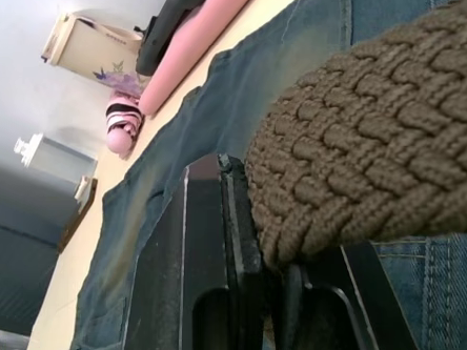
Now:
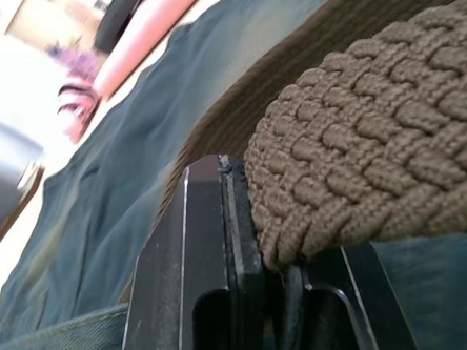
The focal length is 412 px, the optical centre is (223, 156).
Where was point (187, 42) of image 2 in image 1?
[228, 71]
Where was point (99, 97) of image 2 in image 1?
[143, 115]
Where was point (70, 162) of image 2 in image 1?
[126, 178]
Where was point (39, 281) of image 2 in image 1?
[115, 289]
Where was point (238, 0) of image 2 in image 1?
[271, 35]
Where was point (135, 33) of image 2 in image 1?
[174, 56]
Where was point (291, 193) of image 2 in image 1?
on the gripper
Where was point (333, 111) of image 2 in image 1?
on the gripper
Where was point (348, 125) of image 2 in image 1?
on the gripper
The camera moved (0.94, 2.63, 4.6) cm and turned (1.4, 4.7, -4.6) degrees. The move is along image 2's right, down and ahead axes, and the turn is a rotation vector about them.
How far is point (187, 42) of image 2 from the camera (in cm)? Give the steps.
Same point in image 1: (228, 71)
Lens distortion: small
Corrected for the turn = (228, 71) rotated by (-1.4, -4.7, 4.6) degrees = (201, 81)
Disparity in y = 81 - 42 = 39 px
Pixels from centre = 81 - 156 = -75 px
Depth = (focal length * move down - pixels from centre * move ahead) / disparity = (412 * 2.63 - (-75) * 4.6) / 39 = (1083.56 - (-345)) / 39 = 1428.56 / 39 = 36.6 cm
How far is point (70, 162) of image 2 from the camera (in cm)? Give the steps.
Same point in image 1: (126, 178)
Lens distortion: small
Corrected for the turn = (126, 178) rotated by (-1.4, -4.7, 4.6) degrees = (87, 179)
Disparity in x = 87 - 70 = 17 px
Pixels from centre = 87 - 223 = -136 px
Depth = (focal length * move right - pixels from centre * move ahead) / disparity = (412 * 0.94 - (-136) * 4.6) / 17 = (387.28 - (-625.6)) / 17 = 1012.88 / 17 = 59.6 cm
